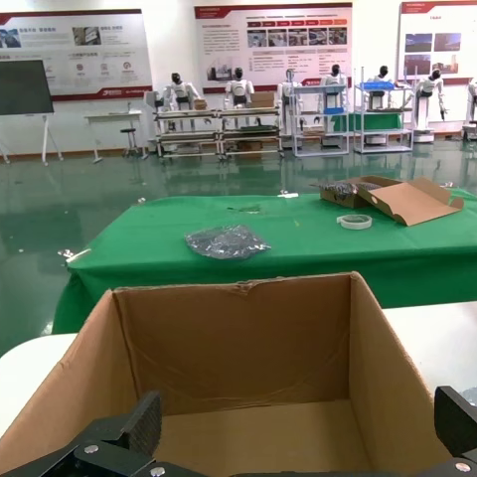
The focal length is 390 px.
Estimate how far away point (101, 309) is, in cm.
34.3
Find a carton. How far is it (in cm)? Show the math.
Position in the image: (411, 203)
Opposite edges: (325, 199), (463, 202)
Span in the image = sqrt((463 - 325)^2 + (202 - 199)^2) = 138 px
Real span: about 42.4 cm
Depth = focal length * real span / span in the image = 390 * 42.4 / 138 = 119.8 cm
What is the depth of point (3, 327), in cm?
217.1
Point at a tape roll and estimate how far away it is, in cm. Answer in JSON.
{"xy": [354, 223], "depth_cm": 104.6}
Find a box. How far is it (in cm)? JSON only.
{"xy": [288, 373], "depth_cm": 41.5}
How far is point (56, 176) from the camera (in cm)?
575.5
